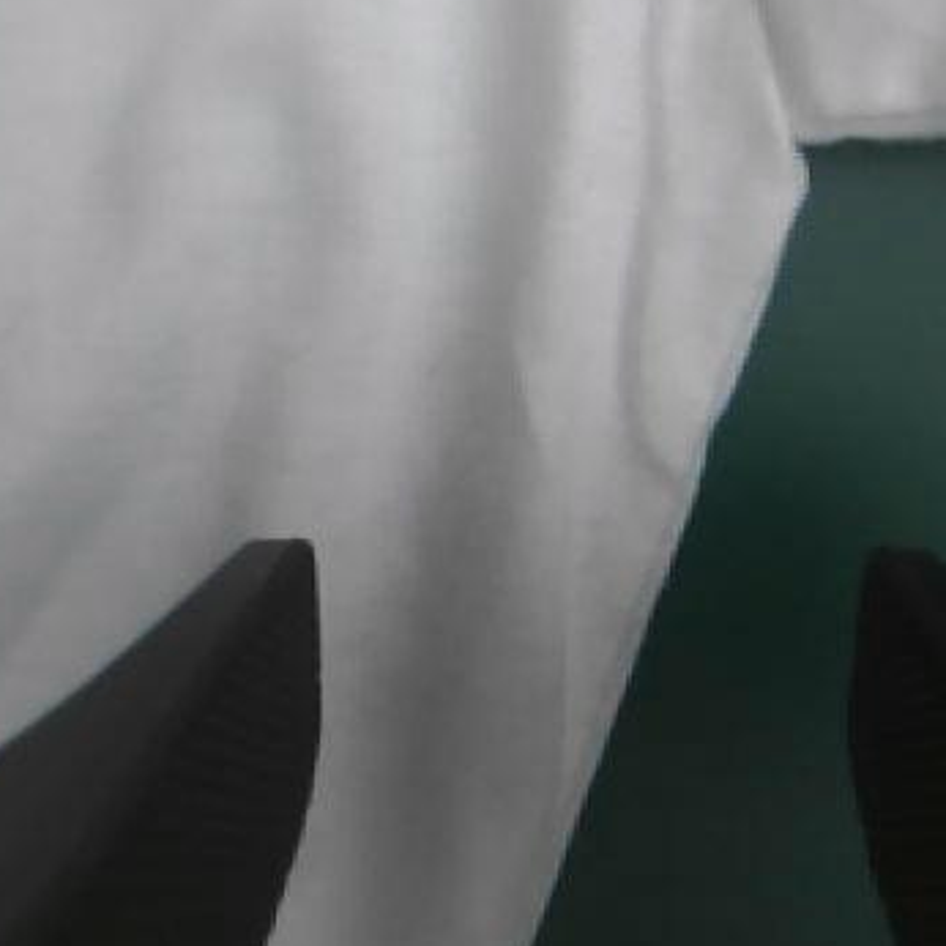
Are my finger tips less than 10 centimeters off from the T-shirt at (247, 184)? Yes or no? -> yes
